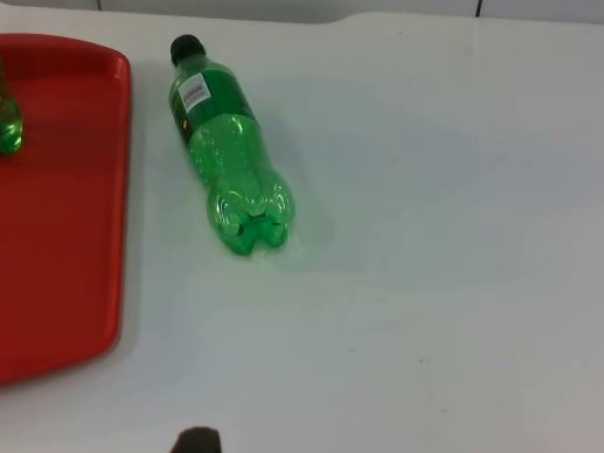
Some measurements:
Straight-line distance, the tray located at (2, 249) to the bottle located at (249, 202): 190 mm.
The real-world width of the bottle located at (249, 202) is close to 56 mm.
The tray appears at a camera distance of 529 mm.
